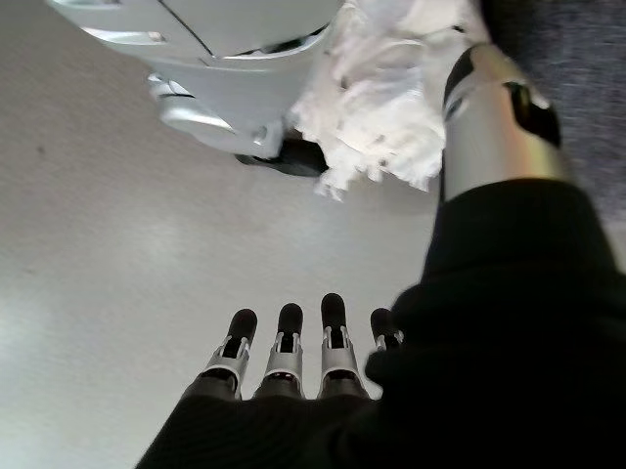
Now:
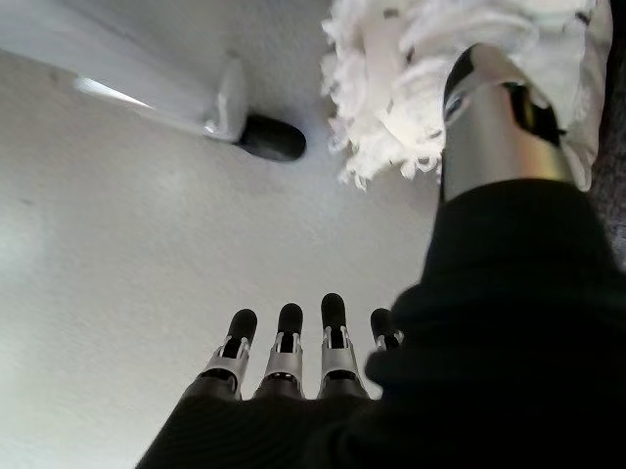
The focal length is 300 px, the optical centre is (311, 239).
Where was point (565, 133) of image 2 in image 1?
hidden
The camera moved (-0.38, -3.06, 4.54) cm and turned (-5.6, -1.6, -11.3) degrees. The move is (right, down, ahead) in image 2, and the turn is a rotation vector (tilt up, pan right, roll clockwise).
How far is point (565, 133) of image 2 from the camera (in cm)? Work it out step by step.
Same point in image 1: hidden, so can't triangulate
Estimated depth: about 21.2 cm
